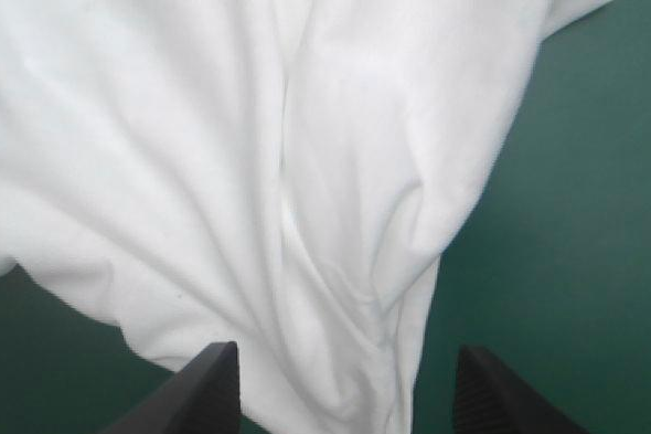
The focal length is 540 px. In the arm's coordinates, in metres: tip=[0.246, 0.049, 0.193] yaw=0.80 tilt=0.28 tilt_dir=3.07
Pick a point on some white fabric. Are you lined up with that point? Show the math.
White fabric: at (252, 171)
Spot straight below the gripper: (384, 296)
Offset right in the image ≈ -0.056 m
Offset up in the image ≈ 0.043 m
Image right, in the arm's axes = (cos(yaw), sin(yaw)) = (cos(0.80), sin(0.80)) = (0.697, 0.717)
Image up, in the arm's axes = (-sin(yaw), cos(yaw)) = (-0.717, 0.697)
Move = offset right × image right + offset up × image up = -0.056 × (0.697, 0.717) + 0.043 × (-0.717, 0.697) = (-0.070, -0.010) m
New position = tip + move = (0.246, 0.049) + (-0.070, -0.010) = (0.176, 0.039) m
Length of the move = √((-0.070)² + (-0.010)²) = 0.071 m
Lined up (within 0.02 m)? 0.071 ≥ 0.02, so no
